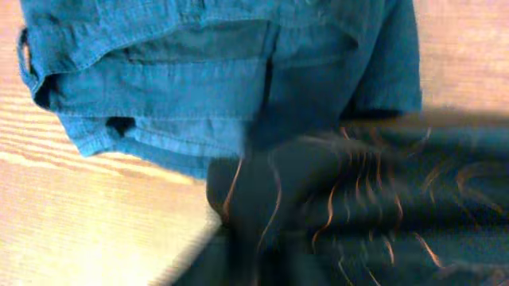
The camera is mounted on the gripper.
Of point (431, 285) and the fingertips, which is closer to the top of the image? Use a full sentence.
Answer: The fingertips are nearer the top of the image than point (431, 285).
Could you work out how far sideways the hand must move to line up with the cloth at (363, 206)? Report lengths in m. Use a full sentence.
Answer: Laterally, the cloth at (363, 206) lies away from the gripper tips by 0.075 m to the right.
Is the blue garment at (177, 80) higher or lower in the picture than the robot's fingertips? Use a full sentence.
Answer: The blue garment at (177, 80) is higher in the picture.
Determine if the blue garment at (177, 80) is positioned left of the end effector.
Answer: Yes.
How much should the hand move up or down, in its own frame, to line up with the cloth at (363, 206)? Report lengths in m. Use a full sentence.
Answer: The up/down move of the end effector in its own frame that lines it up with the cloth at (363, 206) is 0.047 m down.
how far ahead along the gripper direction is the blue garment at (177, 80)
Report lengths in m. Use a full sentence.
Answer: Only counting the approach direction, the blue garment at (177, 80) is forward of the fingertip plane by 0.115 m.
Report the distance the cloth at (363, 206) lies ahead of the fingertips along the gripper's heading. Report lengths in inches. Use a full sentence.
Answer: In the pointing direction, the distance still to close between the jaws and the cloth at (363, 206) is 2.9 in.
